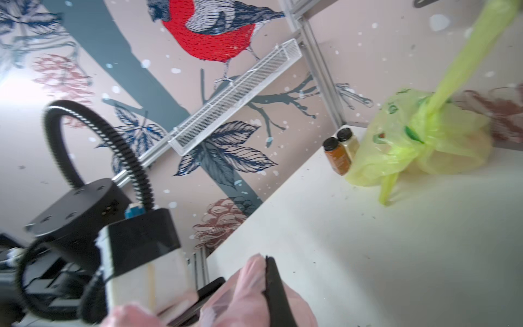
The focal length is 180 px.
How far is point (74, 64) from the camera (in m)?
0.458
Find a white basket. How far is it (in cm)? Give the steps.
Location: (198, 126)
Opposite edges: (172, 147), (298, 45)
Size in the image = sqrt((298 - 172)^2 + (147 - 45)^2) = 162 px
Real size ≈ 45.2 cm
Depth = focal length * real size / size in the image = 180 * 45.2 / 162 = 50.2 cm
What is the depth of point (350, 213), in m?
0.458
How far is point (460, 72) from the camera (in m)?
0.229
